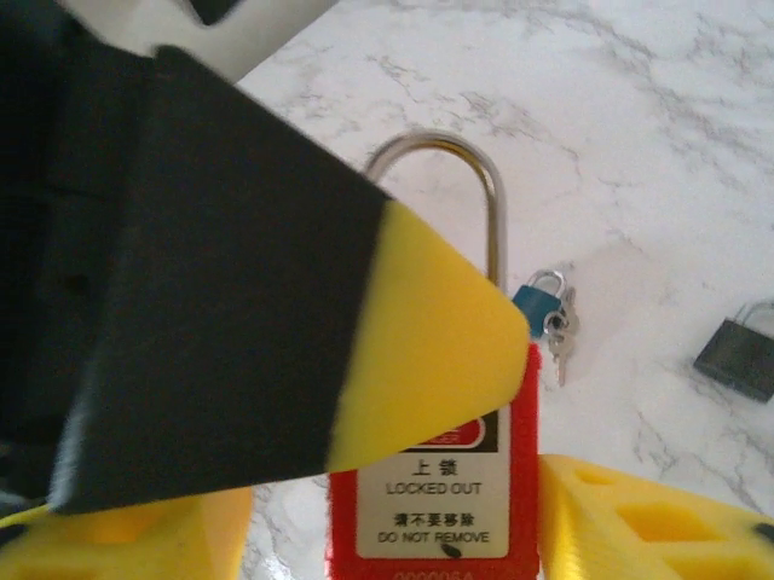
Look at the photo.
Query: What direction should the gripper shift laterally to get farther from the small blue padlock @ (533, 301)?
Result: left
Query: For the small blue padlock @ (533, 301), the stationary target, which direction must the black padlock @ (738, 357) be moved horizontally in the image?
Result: left
